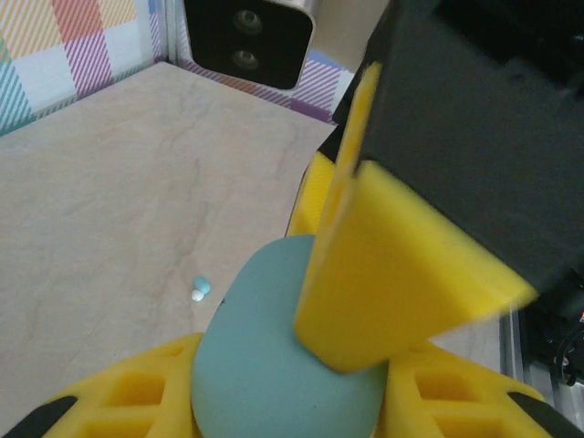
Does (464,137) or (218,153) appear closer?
(464,137)

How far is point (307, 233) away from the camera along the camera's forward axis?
0.114 metres

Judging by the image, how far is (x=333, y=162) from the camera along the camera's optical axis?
121 millimetres

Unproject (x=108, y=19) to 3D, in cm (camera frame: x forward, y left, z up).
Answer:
(62.7, 31.6, 35.5)

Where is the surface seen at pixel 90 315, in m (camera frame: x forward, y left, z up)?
(0.346, 0.191, -0.092)

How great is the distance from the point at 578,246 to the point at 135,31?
81.8 cm

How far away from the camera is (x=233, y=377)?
0.068 metres

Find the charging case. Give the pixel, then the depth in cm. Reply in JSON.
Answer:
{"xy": [274, 374], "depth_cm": 6.8}

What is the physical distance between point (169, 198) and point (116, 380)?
1.420 feet

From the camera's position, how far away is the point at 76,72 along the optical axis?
23.84 inches

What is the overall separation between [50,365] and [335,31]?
1.139 ft

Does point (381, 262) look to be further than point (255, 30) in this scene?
No

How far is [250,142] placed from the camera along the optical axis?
1.966ft

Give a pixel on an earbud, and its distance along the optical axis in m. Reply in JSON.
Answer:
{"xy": [200, 290], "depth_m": 0.375}

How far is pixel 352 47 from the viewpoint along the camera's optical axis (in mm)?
130

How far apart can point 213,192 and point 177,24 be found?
47.3 cm

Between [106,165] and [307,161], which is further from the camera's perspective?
[307,161]

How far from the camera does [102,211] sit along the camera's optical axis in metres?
0.440

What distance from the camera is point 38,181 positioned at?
17.95 inches
